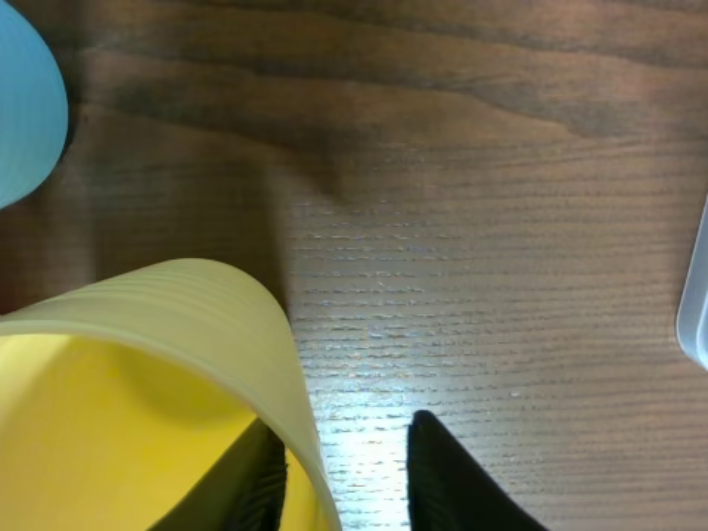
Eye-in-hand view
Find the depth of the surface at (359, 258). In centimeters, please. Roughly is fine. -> 15cm
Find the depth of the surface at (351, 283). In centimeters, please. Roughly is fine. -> 15cm
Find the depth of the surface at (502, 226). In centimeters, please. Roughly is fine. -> 15cm
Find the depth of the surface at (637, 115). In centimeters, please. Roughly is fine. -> 14cm
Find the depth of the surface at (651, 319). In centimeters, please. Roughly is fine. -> 16cm
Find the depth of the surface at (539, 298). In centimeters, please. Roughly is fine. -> 16cm
